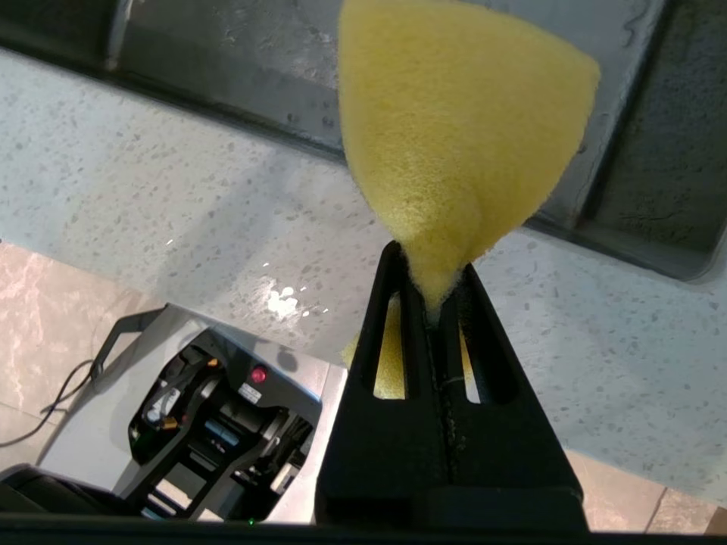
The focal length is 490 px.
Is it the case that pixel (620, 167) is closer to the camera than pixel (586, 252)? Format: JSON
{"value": false}
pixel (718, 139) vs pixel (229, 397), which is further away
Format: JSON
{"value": "pixel (229, 397)"}
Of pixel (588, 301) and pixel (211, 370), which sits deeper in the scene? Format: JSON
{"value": "pixel (211, 370)"}
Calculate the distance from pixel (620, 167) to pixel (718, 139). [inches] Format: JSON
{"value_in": 4.9}
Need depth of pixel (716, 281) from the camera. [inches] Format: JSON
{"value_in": 9.3}
